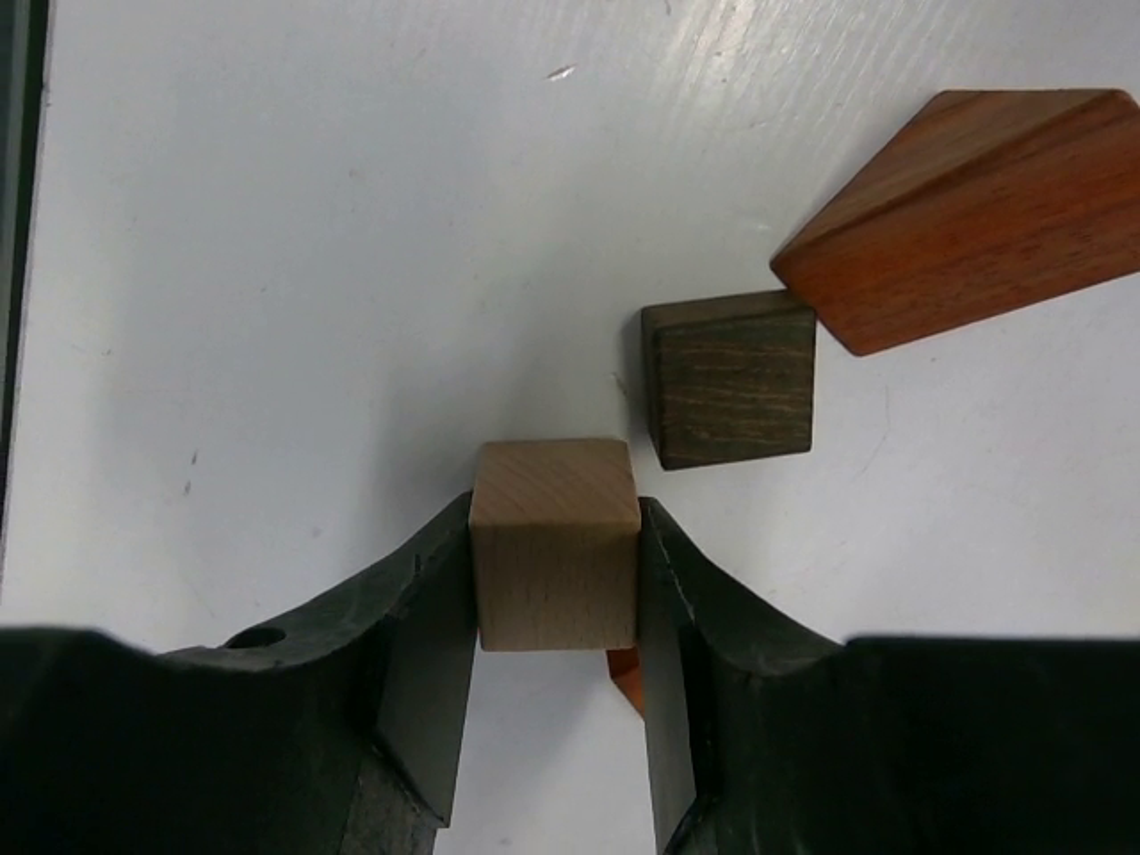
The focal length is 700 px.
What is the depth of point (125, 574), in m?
0.154
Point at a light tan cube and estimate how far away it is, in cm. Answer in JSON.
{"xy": [554, 544], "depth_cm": 12.4}
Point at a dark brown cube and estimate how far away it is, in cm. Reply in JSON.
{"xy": [731, 378], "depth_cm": 12.9}
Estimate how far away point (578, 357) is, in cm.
14.0
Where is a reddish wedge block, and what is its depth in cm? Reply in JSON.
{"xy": [971, 214], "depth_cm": 10.6}
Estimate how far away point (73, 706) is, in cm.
3.5
